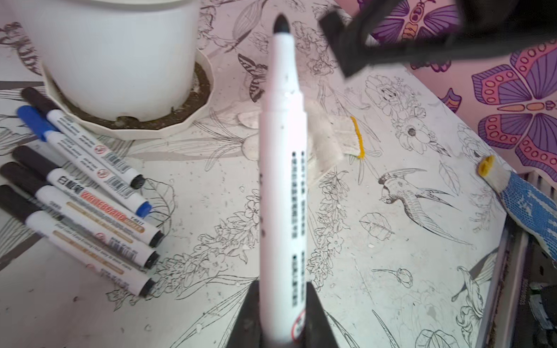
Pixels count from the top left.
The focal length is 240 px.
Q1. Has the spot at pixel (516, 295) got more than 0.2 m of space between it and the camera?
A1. Yes

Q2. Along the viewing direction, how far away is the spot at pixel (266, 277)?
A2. About 0.067 m

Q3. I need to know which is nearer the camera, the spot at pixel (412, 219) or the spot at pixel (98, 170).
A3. The spot at pixel (98, 170)

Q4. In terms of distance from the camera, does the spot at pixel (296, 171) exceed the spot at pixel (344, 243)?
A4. No

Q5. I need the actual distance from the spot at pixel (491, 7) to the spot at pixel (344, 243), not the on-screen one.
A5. About 0.228 m

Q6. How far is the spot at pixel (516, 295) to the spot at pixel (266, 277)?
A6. About 0.426 m

